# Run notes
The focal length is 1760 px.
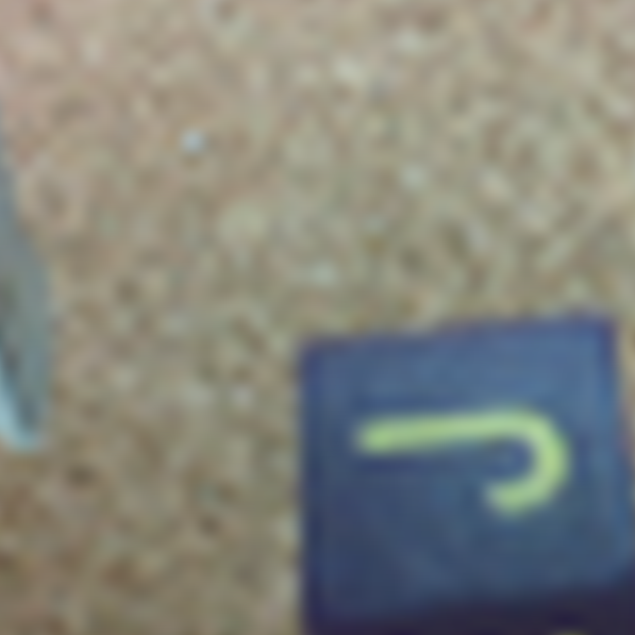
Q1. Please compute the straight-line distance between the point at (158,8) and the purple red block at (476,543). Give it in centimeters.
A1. Roughly 13.0 centimeters

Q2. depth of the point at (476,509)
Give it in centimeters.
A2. Roughly 18.4 centimeters

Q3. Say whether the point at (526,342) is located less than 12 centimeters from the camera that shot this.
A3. No

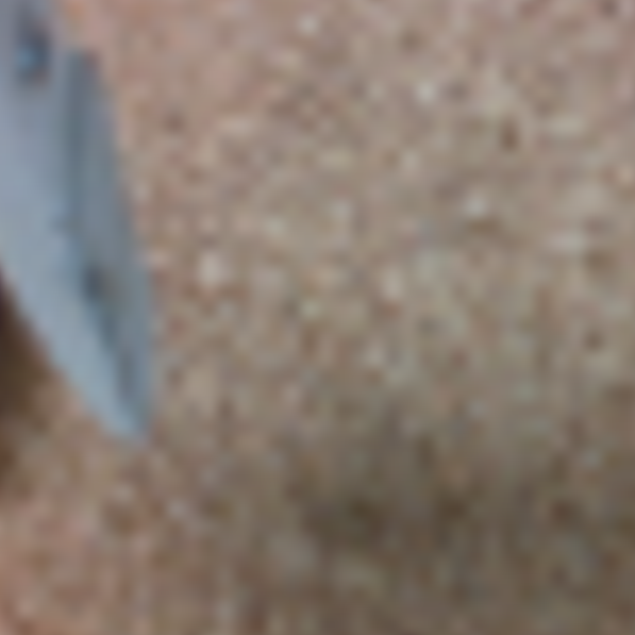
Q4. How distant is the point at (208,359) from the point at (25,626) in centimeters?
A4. Roughly 4.2 centimeters

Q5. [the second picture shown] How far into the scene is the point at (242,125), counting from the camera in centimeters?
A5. Roughly 26.1 centimeters

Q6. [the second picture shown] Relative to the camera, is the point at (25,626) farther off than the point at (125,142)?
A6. No

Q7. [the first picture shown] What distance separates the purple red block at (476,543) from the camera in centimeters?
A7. Roughly 18.2 centimeters

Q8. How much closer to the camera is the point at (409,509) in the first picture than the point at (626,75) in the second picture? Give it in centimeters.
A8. 6.4 centimeters

